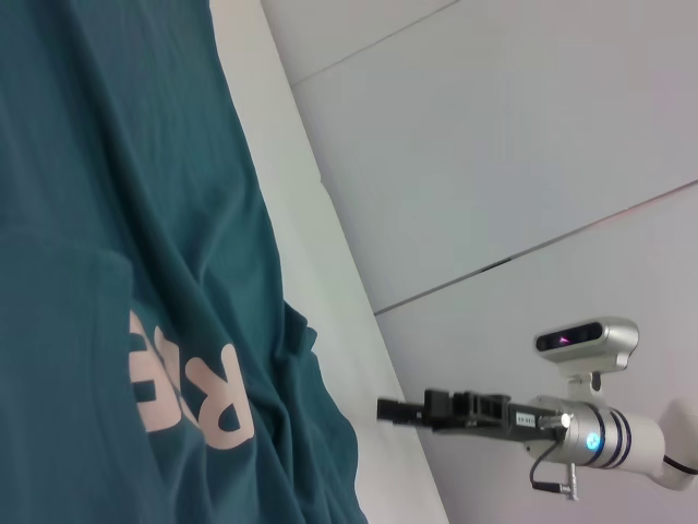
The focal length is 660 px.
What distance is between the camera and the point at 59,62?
352 millimetres

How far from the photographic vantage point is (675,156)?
861 millimetres

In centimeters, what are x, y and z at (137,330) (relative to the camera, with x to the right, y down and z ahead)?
(-9.2, 2.9, 30.0)

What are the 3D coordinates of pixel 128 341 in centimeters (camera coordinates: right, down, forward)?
(-9.0, 3.2, 28.3)

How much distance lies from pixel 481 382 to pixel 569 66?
0.448m

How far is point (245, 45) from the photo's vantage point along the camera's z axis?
0.845 meters

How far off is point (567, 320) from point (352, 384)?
354mm

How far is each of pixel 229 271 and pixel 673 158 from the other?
662 millimetres

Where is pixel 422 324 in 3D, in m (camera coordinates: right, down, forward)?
(0.112, 0.081, 0.923)

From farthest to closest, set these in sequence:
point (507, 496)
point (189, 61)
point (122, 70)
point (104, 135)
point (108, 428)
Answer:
point (507, 496), point (189, 61), point (122, 70), point (104, 135), point (108, 428)

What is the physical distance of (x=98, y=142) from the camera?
1.159 feet

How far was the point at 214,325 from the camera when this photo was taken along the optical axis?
0.346 meters

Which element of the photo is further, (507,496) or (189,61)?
(507,496)

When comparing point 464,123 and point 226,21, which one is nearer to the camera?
point 226,21

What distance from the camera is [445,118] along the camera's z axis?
957 mm

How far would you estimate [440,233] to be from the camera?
3.069 ft

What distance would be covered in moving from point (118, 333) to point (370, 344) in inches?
21.95

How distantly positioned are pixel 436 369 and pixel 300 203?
1.019ft

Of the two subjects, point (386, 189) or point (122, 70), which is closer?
point (122, 70)

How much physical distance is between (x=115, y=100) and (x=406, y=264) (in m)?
0.623

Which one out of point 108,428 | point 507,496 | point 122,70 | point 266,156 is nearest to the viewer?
point 108,428

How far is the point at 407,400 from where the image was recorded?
0.913m

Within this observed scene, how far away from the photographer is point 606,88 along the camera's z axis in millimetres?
898
